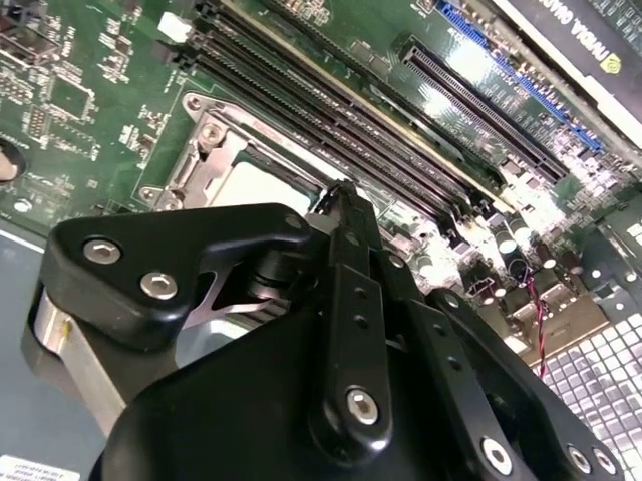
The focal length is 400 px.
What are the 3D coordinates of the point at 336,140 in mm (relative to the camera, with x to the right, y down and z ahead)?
(7, -42, 174)

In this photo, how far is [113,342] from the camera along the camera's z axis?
72 mm

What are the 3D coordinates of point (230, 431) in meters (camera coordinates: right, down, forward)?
(-0.013, 0.029, 0.059)

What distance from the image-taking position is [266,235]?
0.344 ft

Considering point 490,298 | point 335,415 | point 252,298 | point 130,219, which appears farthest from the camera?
point 490,298

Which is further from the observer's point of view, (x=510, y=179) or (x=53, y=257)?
(x=510, y=179)

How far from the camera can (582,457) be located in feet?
0.260

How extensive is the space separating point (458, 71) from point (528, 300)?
5.09 inches

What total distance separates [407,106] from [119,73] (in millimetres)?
119

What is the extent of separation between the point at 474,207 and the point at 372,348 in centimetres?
12.1

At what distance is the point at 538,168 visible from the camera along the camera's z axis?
0.169 meters

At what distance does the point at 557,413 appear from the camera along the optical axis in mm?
88

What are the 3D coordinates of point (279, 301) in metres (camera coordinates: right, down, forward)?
(-0.012, 0.018, 0.115)

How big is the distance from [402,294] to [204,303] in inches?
2.08

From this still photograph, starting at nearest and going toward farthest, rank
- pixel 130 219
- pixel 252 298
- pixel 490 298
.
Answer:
pixel 130 219
pixel 252 298
pixel 490 298

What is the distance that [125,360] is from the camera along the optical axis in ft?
0.231

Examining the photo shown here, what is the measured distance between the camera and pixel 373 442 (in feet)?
0.199

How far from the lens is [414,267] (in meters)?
0.217

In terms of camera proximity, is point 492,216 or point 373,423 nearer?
point 373,423

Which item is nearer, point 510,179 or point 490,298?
point 510,179

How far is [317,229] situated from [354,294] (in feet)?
0.125

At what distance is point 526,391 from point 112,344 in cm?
9.1

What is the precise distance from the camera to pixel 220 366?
68 mm
